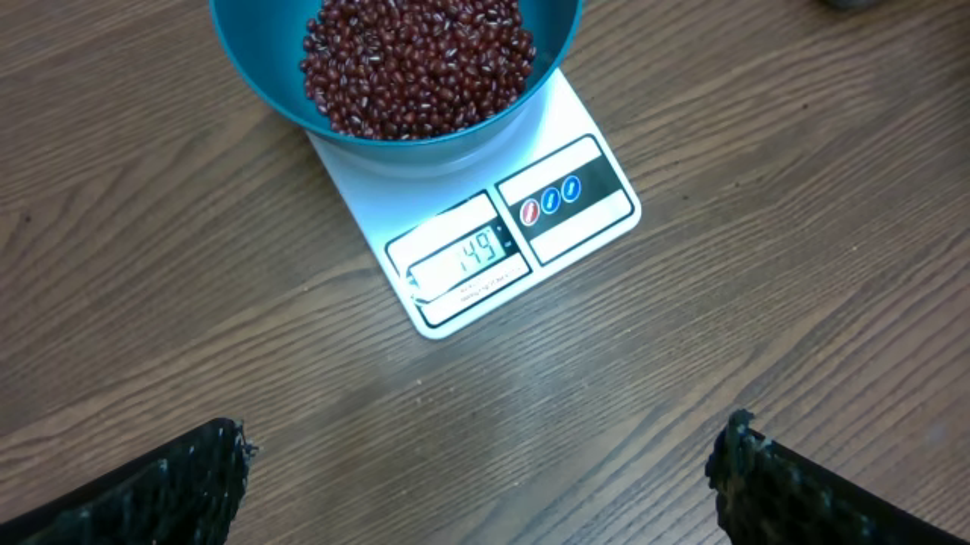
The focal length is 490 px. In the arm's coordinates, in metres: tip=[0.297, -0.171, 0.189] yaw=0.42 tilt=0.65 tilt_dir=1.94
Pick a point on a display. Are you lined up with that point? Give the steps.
Display: at (470, 255)
Where the gripper would land if lowered straight down: (470, 396)
Offset right in the image ~ -0.002 m
Offset up in the image ~ 0.081 m
Image right, in the arm's axes = (cos(yaw), sin(yaw)) = (cos(0.42), sin(0.42)) = (0.913, 0.408)
Image up, in the arm's axes = (-sin(yaw), cos(yaw)) = (-0.408, 0.913)
Move = offset right * image right + offset up * image up = -0.002 * (0.913, 0.408) + 0.081 * (-0.408, 0.913) = (-0.035, 0.073) m
Target = tip + move = (0.297, -0.171) + (-0.035, 0.073) = (0.262, -0.098) m
Length of the move = sqrt((-0.035)**2 + 0.073**2) = 0.081 m
Lined up (within 0.02 m)? 0.081 >= 0.02, so no
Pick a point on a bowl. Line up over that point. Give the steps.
Bowl: at (258, 68)
Where the gripper would land if lowered straight down: (470, 396)
Offset right in the image ~ -0.103 m
Offset up in the image ~ 0.151 m
Image right, in the arm's axes = (cos(yaw), sin(yaw)) = (cos(0.42), sin(0.42)) = (0.913, 0.408)
Image up, in the arm's axes = (-sin(yaw), cos(yaw)) = (-0.408, 0.913)
Move = offset right * image right + offset up * image up = -0.103 * (0.913, 0.408) + 0.151 * (-0.408, 0.913) = (-0.156, 0.096) m
Target = tip + move = (0.297, -0.171) + (-0.156, 0.096) = (0.141, -0.075) m
Length of the move = sqrt((-0.156)**2 + 0.096**2) = 0.183 m
Lined up before the move (within 0.02 m)? 0.183 >= 0.02, so no
